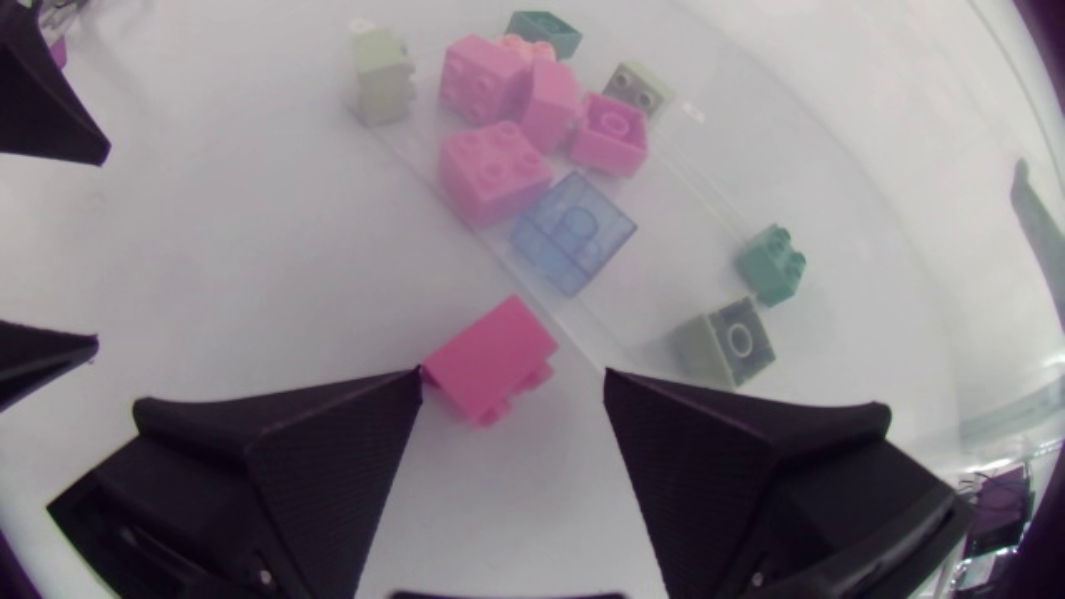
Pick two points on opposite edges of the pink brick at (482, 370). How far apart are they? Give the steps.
Physical span ≈ 3.2 cm
Edges: (446, 402), (540, 322)
Span in pixels = sqrt((540 - 446)^2 + (402 - 322)^2) = 123 px
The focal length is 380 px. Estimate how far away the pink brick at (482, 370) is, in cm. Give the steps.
Distance from the camera = focal length * physical span / span in pixels = 380 * 3.2 / 123 = 9.9 cm
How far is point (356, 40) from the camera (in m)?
0.13
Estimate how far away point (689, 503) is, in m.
0.06
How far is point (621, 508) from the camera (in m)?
0.11
